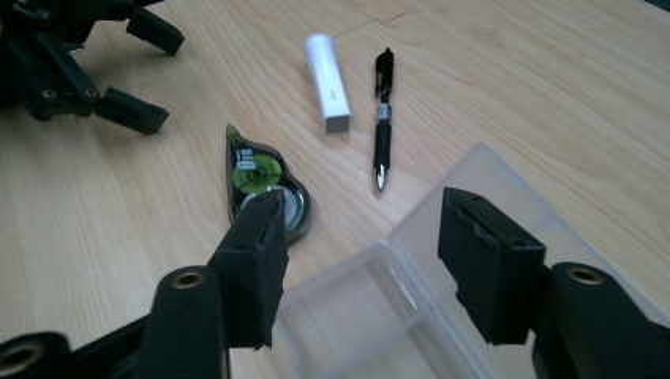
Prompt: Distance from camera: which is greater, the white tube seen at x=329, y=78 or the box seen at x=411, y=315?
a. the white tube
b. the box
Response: a

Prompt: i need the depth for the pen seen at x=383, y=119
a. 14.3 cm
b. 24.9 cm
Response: b

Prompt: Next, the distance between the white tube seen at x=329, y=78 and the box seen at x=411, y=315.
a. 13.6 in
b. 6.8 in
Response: b

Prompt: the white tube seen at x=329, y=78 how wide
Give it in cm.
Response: 2.0 cm

